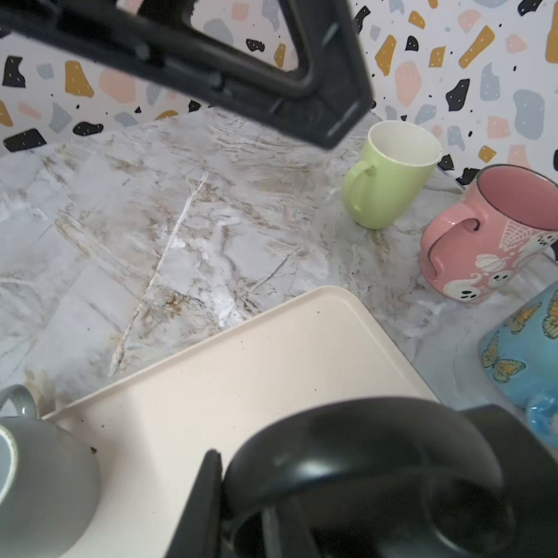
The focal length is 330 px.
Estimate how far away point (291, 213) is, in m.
0.444
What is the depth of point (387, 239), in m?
0.428
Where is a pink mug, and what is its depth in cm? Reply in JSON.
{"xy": [460, 268], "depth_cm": 34.2}
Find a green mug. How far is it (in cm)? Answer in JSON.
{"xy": [399, 181], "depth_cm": 36.1}
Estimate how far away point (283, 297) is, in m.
0.367
